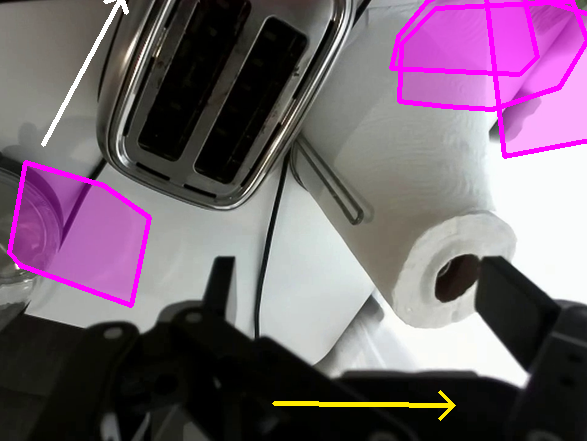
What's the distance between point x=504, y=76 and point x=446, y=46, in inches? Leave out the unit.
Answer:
5.2
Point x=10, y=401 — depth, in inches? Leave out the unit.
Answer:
39.9
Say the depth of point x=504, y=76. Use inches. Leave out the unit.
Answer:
25.0
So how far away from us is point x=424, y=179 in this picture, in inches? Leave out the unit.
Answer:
14.7
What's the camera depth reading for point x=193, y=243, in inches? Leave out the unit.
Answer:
24.2
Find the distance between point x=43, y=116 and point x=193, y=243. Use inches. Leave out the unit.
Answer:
9.4
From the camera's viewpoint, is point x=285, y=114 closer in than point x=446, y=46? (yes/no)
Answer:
Yes
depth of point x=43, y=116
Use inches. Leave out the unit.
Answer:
19.4
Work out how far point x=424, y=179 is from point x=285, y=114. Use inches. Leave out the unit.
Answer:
5.0
